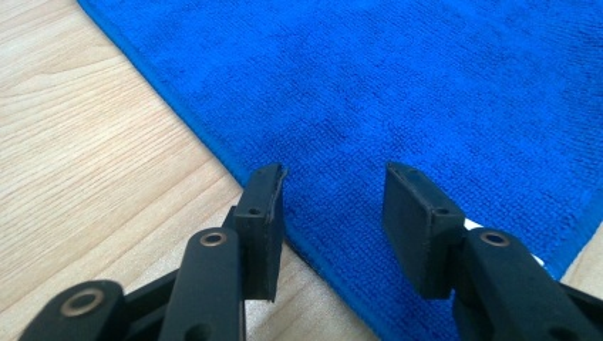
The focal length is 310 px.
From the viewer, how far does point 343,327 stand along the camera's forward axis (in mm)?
99

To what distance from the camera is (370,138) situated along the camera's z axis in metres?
0.113

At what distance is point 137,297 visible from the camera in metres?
0.062

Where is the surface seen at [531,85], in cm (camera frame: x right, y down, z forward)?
(9.1, -3.4, 12.1)

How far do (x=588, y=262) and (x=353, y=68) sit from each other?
0.355 feet

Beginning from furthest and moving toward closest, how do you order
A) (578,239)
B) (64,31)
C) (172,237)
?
(64,31)
(172,237)
(578,239)

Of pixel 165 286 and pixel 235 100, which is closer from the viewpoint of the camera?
pixel 165 286

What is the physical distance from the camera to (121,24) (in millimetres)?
171

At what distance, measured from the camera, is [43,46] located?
0.167 meters

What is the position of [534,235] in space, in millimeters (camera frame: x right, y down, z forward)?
(69, 19, 91)

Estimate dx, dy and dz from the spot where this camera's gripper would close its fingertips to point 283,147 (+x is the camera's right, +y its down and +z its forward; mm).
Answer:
(-16, -16, 1)

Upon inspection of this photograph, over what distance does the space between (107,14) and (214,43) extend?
0.071m

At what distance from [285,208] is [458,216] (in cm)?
5.2

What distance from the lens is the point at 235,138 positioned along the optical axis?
12.9 centimetres

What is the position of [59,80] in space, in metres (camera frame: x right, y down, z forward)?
(-0.123, -0.046, 0.155)

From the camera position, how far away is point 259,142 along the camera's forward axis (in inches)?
4.62

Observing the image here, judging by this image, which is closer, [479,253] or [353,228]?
[479,253]

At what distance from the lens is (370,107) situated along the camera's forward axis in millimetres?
122

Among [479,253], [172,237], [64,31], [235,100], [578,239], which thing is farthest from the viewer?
[64,31]

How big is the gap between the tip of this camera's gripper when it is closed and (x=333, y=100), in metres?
0.039

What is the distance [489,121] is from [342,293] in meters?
0.082

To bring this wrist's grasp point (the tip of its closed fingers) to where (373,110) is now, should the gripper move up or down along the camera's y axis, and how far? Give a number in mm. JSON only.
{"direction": "up", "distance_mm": 31}

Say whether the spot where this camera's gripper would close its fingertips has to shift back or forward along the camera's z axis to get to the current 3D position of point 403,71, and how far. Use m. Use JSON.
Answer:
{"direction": "forward", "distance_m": 0.018}

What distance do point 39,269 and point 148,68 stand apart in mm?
99

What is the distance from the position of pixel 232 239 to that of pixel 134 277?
6.6 cm

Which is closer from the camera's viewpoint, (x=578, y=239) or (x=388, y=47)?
(x=578, y=239)

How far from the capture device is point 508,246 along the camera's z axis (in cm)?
6.3
